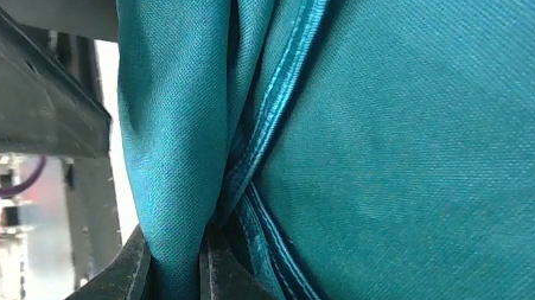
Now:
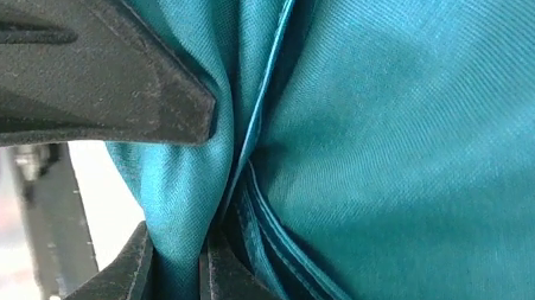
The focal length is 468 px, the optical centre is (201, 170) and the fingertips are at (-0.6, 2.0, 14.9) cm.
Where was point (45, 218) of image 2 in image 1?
[82, 203]
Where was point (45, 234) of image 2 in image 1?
[81, 218]
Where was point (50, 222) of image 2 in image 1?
[85, 207]
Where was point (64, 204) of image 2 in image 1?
[99, 190]
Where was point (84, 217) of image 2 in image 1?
[115, 205]
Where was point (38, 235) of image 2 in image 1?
[74, 218]
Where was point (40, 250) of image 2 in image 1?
[76, 233]
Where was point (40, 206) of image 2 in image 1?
[78, 191]
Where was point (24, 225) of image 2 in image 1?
[64, 207]
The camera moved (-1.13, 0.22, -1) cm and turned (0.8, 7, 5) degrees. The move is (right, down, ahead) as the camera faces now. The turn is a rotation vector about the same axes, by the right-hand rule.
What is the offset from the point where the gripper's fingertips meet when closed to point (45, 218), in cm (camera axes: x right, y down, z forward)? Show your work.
Same point in image 1: (82, 203)
Lens distortion: small
Without the rotation = (82, 203) rotated by (-0.8, -7, -5) degrees = (23, 224)
Disparity in x = 23 - 45 = -22 px
Pixels from centre = 23 - 201 = -178 px
Depth = (focal length * move right - pixels from centre * move ahead) / disparity = (468 * (-1.13) - (-178) * (-1)) / (-22) = (-528.84 - 178) / (-22) = -706.84 / (-22) = 32.1 cm
Right of the camera = (x - centre x) * depth / focal length = (45 - 201) * 32.1 / 468 = -10.7 cm
Down from the camera = (y - centre y) * depth / focal length = (218 - 170) * 32.1 / 468 = 3.3 cm
Offset = (right, down, depth) - fingertips = (-10.7, 3.3, 32.1) - (-0.6, 2.0, 14.9) = (-10.1, 1.3, 17.2) cm
If I closed now, would that point be between the fingertips? no
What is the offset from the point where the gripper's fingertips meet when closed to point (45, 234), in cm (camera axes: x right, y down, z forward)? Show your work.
Same point in image 1: (81, 218)
Lens distortion: small
Without the rotation = (81, 218) rotated by (-0.8, -7, -5) degrees = (23, 240)
Disparity in x = 23 - 45 = -22 px
Pixels from centre = 23 - 201 = -178 px
Depth = (focal length * move right - pixels from centre * move ahead) / disparity = (468 * (-1.13) - (-178) * (-1)) / (-22) = (-528.84 - 178) / (-22) = -706.84 / (-22) = 32.1 cm
Right of the camera = (x - centre x) * depth / focal length = (45 - 201) * 32.1 / 468 = -10.7 cm
Down from the camera = (y - centre y) * depth / focal length = (234 - 170) * 32.1 / 468 = 4.4 cm
Offset = (right, down, depth) - fingertips = (-10.7, 4.4, 32.1) - (-0.6, 2.0, 14.9) = (-10.1, 2.4, 17.2) cm
If I closed now, would that point be between the fingertips? no
